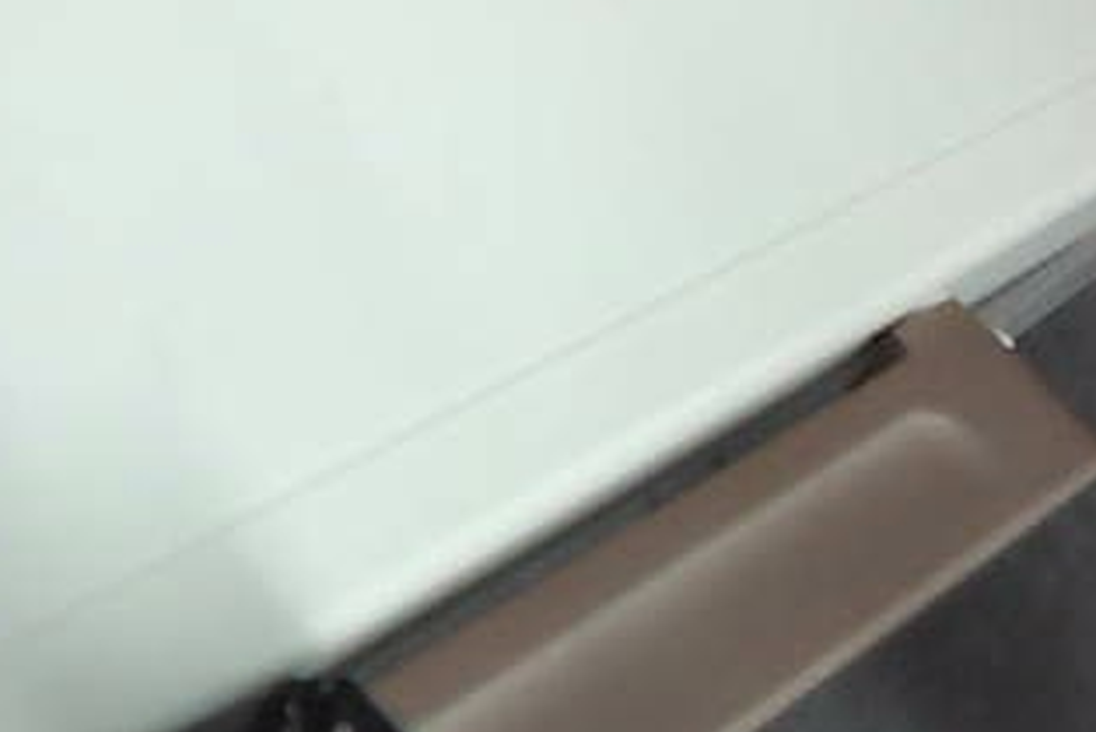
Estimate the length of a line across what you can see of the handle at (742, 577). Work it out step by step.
Physical size ~ 2.3 cm
Endpoints: (684, 490), (814, 685)
Size in pixels = sqrt((814 - 684)**2 + (685 - 490)**2) = 234 px
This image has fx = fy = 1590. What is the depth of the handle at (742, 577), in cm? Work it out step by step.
Distance from the camera = focal length * physical size / size in pixels = 1590 * 2.3 / 234 = 15.6 cm
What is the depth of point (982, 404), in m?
0.181
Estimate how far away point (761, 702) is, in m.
0.152
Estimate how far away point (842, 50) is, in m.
0.188
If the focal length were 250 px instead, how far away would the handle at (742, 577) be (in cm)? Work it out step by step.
Distance from the camera = focal length * physical size / size in pixels = 250 * 2.3 / 234 = 2.5 cm
